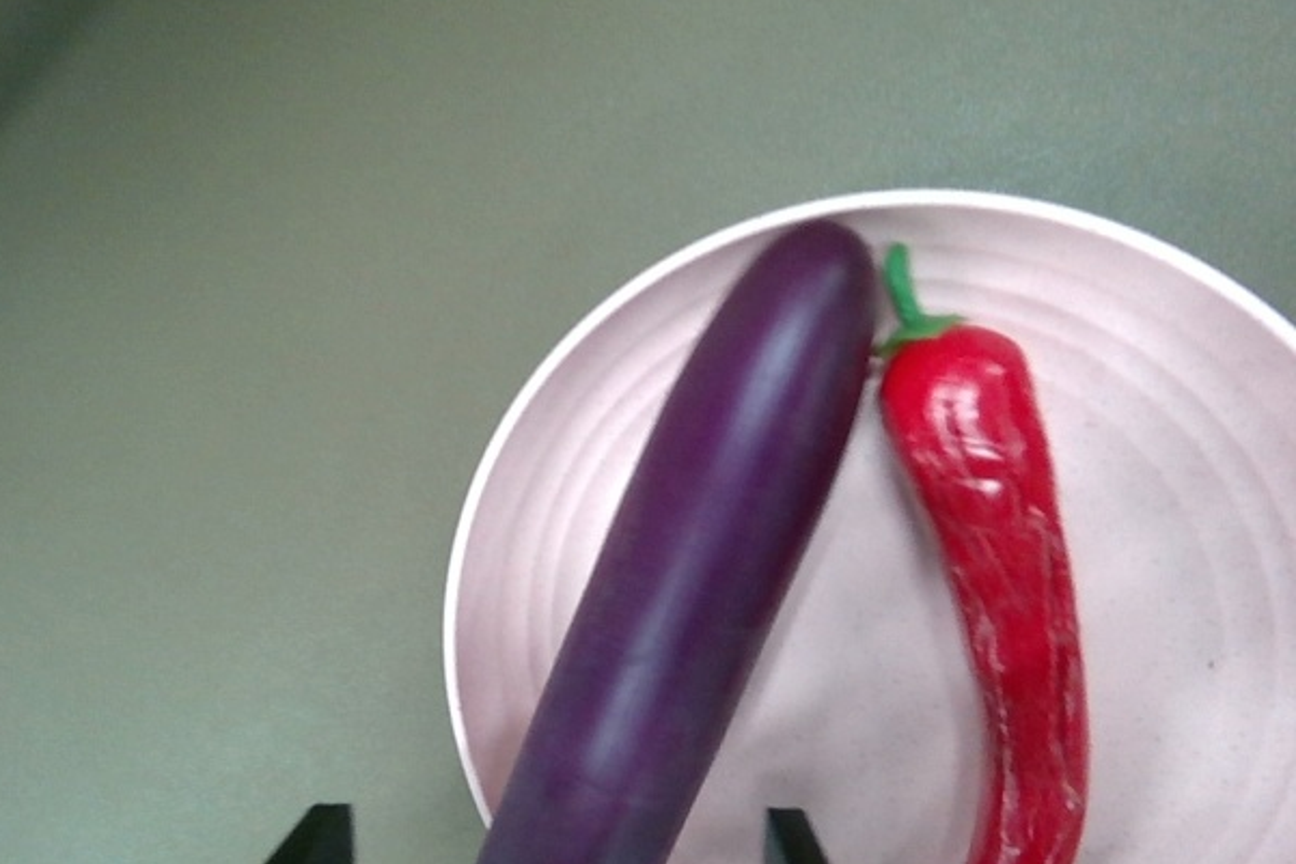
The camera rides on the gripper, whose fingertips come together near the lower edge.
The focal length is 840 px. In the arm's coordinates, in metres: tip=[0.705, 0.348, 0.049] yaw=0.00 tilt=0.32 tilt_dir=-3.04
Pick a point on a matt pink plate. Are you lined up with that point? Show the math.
Matt pink plate: at (1189, 382)
Spot straight below the gripper: (572, 820)
Error right in the image ~ 0.116 m
Error up in the image ~ 0.086 m
Image right, in the arm's axes = (cos(yaw), sin(yaw)) = (cos(0.00), sin(0.00)) = (1.000, 0.000)
Image up, in the arm's axes = (-sin(yaw), cos(yaw)) = (0.000, 1.000)
Move = error right * image right + error up * image up = 0.116 * (1.000, 0.000) + 0.086 * (0.000, 1.000) = (0.116, 0.086) m
Goal = tip + move = (0.705, 0.348) + (0.116, 0.086) = (0.821, 0.434) m
Distance to move = sqrt(0.116**2 + 0.086**2) = 0.144 m
Lined up (within 0.02 m)? 0.144 >= 0.02, so no
